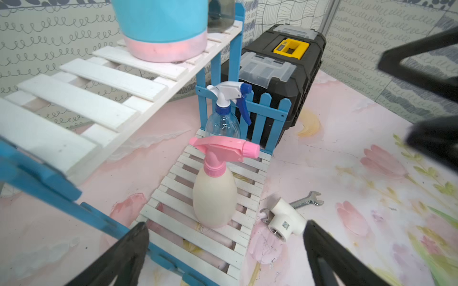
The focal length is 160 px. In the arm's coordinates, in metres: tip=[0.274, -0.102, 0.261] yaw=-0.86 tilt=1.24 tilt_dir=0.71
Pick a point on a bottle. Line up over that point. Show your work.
Bottle: pixel (215, 188)
Spot straight below the gripper: (227, 277)
Gap right in the picture ~ -0.015 m
Gap up in the picture ~ 0.082 m
Picture right, in the arm's axes = (cos(yaw), sin(yaw)) = (cos(-0.86), sin(-0.86)) = (0.652, -0.758)
Picture up, in the arm's axes = (-sin(yaw), cos(yaw)) = (0.758, 0.652)
Move = gap right * picture right + gap up * picture up = -0.015 * (0.652, -0.758) + 0.082 * (0.758, 0.652) = (0.052, 0.065) m
Goal = tip + move = (0.274, -0.102) + (0.052, 0.065) = (0.326, -0.037) m
Distance to move = sqrt(0.052**2 + 0.065**2) = 0.083 m
Lined up already (within 0.02 m)? 0.083 >= 0.02, so no
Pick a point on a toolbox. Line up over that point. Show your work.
Toolbox: pixel (280, 62)
Spot straight below the gripper: (227, 277)
Gap right in the picture ~ 0.129 m
Gap up in the picture ~ 0.356 m
Picture right, in the arm's axes = (cos(yaw), sin(yaw)) = (cos(-0.86), sin(-0.86)) = (0.652, -0.758)
Picture up, in the arm's axes = (-sin(yaw), cos(yaw)) = (0.758, 0.652)
Move = gap right * picture right + gap up * picture up = 0.129 * (0.652, -0.758) + 0.356 * (0.758, 0.652) = (0.354, 0.134) m
Goal = tip + move = (0.274, -0.102) + (0.354, 0.134) = (0.628, 0.032) m
Distance to move = sqrt(0.354**2 + 0.134**2) = 0.379 m
Lined up already (within 0.02 m)? 0.379 >= 0.02, so no
